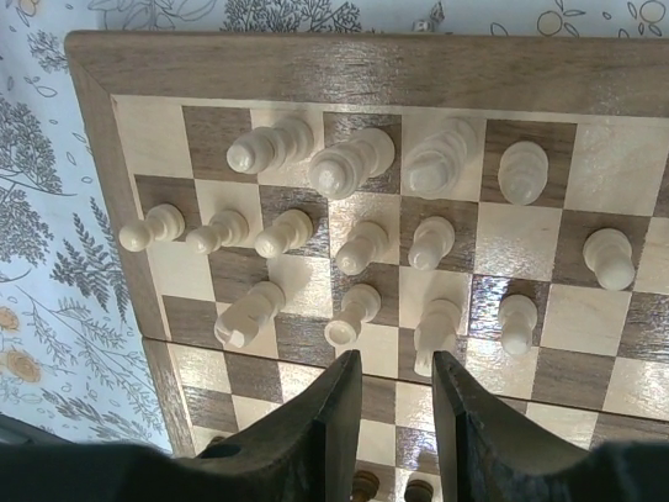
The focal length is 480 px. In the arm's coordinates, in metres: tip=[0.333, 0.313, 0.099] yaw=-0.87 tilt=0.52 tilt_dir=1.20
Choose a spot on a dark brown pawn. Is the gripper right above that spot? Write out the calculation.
Dark brown pawn: pixel (365, 481)
Where the gripper would land: (433, 288)
Gap right in the picture ≈ -0.035 m
Gap up in the picture ≈ -0.119 m
Picture right, in the arm's axes = (cos(yaw), sin(yaw)) = (cos(-0.87), sin(-0.87)) = (0.645, -0.764)
Picture up, in the arm's axes = (-sin(yaw), cos(yaw)) = (0.764, 0.645)
Move = gap right * picture right + gap up * picture up = -0.035 * (0.645, -0.764) + (-0.119) * (0.764, 0.645) = (-0.113, -0.050) m
Target = tip + move = (0.333, 0.313) + (-0.113, -0.050) = (0.220, 0.263) m
Distance to move = sqrt((-0.113)^2 + (-0.050)^2) = 0.124 m
Lined up (within 0.02 m)? 0.124 >= 0.02, so no
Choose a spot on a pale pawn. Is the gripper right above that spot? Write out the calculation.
Pale pawn: pixel (163, 225)
Where the gripper would land: (433, 288)
Gap right in the picture ≈ -0.118 m
Gap up in the picture ≈ 0.024 m
Picture right, in the arm's axes = (cos(yaw), sin(yaw)) = (cos(-0.87), sin(-0.87)) = (0.645, -0.764)
Picture up, in the arm's axes = (-sin(yaw), cos(yaw)) = (0.764, 0.645)
Move = gap right * picture right + gap up * picture up = -0.118 * (0.645, -0.764) + 0.024 * (0.764, 0.645) = (-0.058, 0.106) m
Target = tip + move = (0.333, 0.313) + (-0.058, 0.106) = (0.275, 0.419) m
Distance to move = sqrt((-0.058)^2 + 0.106^2) = 0.121 m
Lined up (within 0.02 m)? 0.121 >= 0.02, so no
